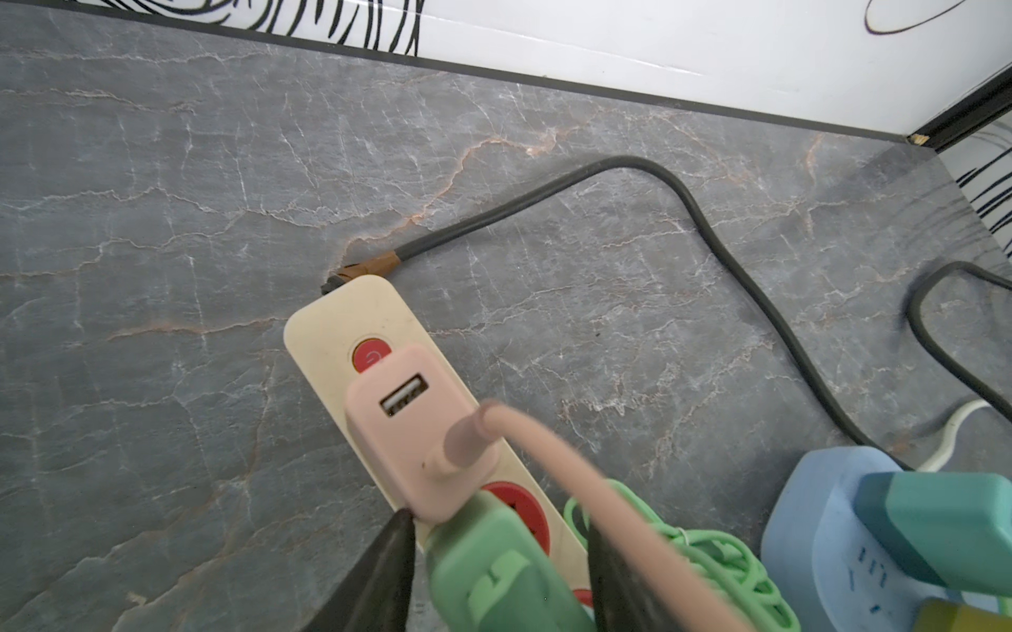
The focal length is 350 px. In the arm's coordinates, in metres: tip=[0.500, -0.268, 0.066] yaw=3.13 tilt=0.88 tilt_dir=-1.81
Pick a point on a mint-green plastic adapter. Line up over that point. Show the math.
Mint-green plastic adapter: pixel (493, 580)
Spot straight below the gripper: (502, 520)
Offset right in the image ≈ -0.005 m
Offset up in the image ≈ -0.010 m
Image right, in the arm's axes = (cos(yaw), sin(yaw)) = (cos(3.13), sin(3.13)) = (-1.000, 0.012)
Image up, in the arm's axes = (-sin(yaw), cos(yaw)) = (-0.012, -1.000)
Move = offset right · image right + offset up · image up = -0.005 · (-1.000, 0.012) + (-0.010) · (-0.012, -1.000) = (0.005, 0.010) m
Target = tip + move = (0.500, -0.268) + (0.005, 0.010) = (0.505, -0.258) m
Distance to move = √(0.005² + 0.010²) = 0.011 m
Lined up before the move (within 0.02 m)? 0.011 < 0.02, so yes
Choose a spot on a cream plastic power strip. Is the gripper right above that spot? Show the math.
Cream plastic power strip: pixel (350, 318)
Spot straight below the gripper: (502, 520)
Offset right in the image ≈ -0.052 m
Offset up in the image ≈ 0.062 m
Image right, in the arm's axes = (cos(yaw), sin(yaw)) = (cos(3.13), sin(3.13)) = (-1.000, 0.012)
Image up, in the arm's axes = (-sin(yaw), cos(yaw)) = (-0.012, -1.000)
Move = offset right · image right + offset up · image up = -0.052 · (-1.000, 0.012) + 0.062 · (-0.012, -1.000) = (0.051, -0.063) m
Target = tip + move = (0.500, -0.268) + (0.051, -0.063) = (0.551, -0.331) m
Distance to move = √(0.051² + (-0.063)²) = 0.081 m
Lined up (within 0.02 m)? 0.081 ≥ 0.02, so no
